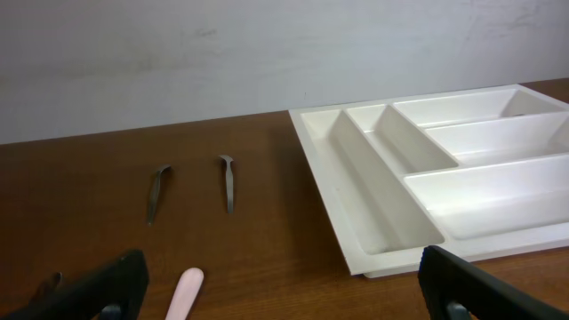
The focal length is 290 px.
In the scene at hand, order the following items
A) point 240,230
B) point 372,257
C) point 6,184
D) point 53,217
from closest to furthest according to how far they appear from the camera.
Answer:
point 372,257
point 240,230
point 53,217
point 6,184

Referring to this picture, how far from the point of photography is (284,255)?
303 millimetres

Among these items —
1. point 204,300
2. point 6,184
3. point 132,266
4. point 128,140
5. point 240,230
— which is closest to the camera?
point 132,266

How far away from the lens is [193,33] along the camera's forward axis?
20.70 inches

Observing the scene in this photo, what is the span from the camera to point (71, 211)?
38.4 cm

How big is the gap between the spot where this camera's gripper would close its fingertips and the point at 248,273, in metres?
0.210

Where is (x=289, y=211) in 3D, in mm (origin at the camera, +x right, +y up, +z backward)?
(4, -62, -358)

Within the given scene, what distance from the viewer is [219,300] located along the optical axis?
265mm

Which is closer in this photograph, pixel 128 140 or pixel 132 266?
pixel 132 266

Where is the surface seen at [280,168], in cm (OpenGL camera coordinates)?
(-0.8, -1.1, -43.7)

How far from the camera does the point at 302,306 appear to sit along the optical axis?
255 millimetres

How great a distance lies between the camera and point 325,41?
1.862 feet

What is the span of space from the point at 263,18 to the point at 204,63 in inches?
5.55

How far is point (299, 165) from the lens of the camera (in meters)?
0.441

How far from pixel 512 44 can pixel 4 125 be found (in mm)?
1061

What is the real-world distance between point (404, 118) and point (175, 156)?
0.378 meters

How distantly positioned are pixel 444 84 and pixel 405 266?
559 mm

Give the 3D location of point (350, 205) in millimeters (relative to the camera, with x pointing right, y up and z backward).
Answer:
(82, -57, -364)

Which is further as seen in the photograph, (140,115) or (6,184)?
(140,115)

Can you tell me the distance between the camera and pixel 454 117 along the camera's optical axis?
527mm

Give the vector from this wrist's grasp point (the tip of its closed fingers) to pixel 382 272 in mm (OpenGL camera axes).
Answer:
(82, -60, -145)

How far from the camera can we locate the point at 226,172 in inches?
17.00

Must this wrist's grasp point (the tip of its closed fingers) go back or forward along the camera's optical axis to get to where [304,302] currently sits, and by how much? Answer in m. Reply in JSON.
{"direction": "forward", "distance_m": 0.162}

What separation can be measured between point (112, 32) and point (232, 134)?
0.275m

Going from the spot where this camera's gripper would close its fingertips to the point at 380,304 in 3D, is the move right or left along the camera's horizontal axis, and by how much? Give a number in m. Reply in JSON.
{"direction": "right", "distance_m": 0.083}

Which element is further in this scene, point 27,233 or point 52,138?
point 52,138

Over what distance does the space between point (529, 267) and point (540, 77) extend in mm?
629
